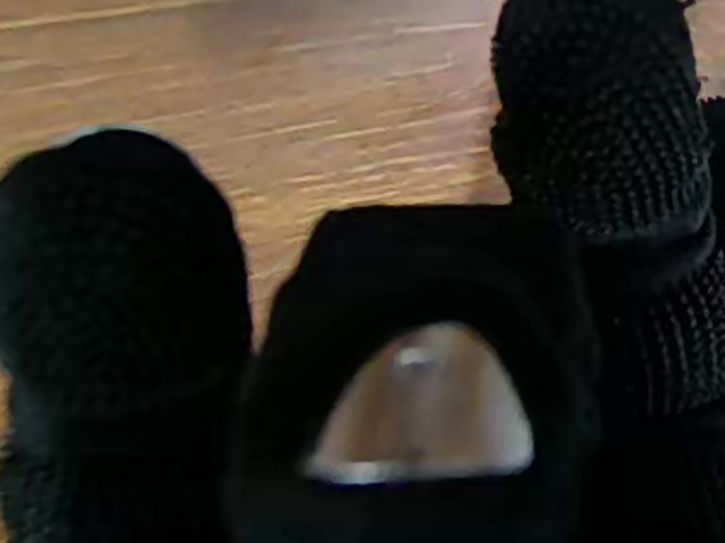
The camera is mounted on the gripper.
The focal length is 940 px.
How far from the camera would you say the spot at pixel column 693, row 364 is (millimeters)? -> About 70 millimeters
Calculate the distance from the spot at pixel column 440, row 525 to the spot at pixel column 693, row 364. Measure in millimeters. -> About 26 millimeters
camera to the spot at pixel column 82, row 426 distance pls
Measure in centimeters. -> About 8.0 centimeters
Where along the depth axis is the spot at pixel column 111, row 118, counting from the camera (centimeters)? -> About 15.8 centimeters
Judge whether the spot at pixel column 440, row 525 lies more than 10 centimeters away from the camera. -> No
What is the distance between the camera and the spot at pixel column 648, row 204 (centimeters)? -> About 6.7 centimeters
